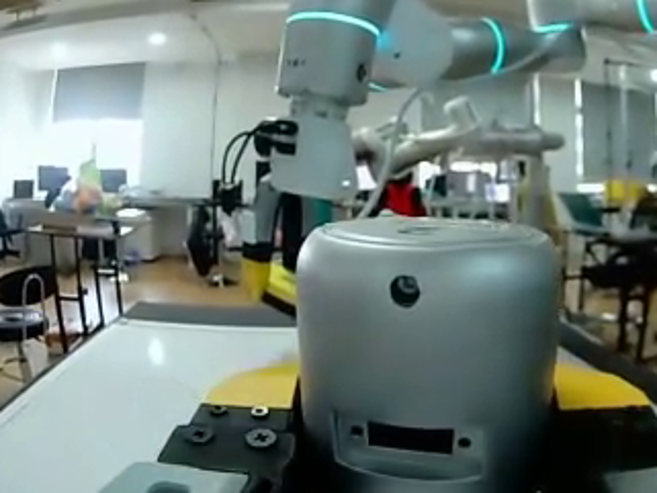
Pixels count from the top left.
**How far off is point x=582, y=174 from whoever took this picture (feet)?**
The z-distance from the camera to point x=582, y=174 is 13.8 feet.

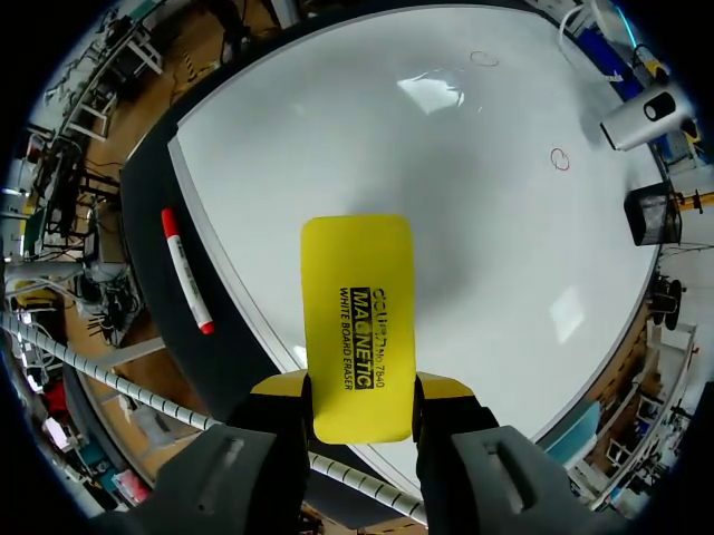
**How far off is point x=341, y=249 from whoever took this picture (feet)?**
The z-distance from the camera to point x=341, y=249 is 0.3 feet.

